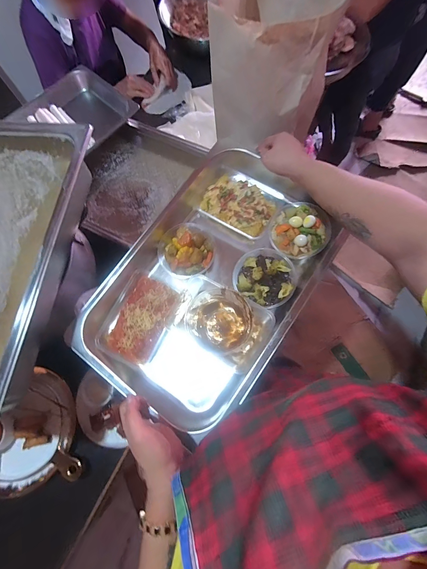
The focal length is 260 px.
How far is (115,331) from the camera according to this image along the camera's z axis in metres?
0.51

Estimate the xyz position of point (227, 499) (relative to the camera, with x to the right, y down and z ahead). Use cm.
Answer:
(1.2, 18.6, 22.6)

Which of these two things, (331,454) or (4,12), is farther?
(4,12)

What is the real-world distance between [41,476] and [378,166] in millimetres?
2119

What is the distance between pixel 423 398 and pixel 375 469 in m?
0.08

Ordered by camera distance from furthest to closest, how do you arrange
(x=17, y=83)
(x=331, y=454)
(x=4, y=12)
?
(x=17, y=83) > (x=4, y=12) > (x=331, y=454)

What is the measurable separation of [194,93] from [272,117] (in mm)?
474

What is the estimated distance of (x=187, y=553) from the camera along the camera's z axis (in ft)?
0.66

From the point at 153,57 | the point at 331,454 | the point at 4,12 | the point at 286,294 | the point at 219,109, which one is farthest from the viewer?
the point at 4,12

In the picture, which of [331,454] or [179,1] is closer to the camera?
[331,454]

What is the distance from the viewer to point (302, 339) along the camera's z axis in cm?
141.4

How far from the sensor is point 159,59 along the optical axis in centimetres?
82.4

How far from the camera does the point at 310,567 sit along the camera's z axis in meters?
0.17

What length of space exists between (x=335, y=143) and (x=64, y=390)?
1.63m

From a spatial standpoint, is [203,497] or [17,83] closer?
[203,497]

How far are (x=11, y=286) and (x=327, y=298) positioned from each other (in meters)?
1.42

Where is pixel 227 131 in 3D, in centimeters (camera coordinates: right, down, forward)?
(3.3, -36.5, 61.4)

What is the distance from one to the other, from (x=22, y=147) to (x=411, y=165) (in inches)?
79.54

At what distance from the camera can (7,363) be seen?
35.7 cm

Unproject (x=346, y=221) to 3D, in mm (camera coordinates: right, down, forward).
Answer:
(191, -91, 379)

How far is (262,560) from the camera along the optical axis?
0.567 ft

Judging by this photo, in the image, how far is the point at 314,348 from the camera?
54.64 inches

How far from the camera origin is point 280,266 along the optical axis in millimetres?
492
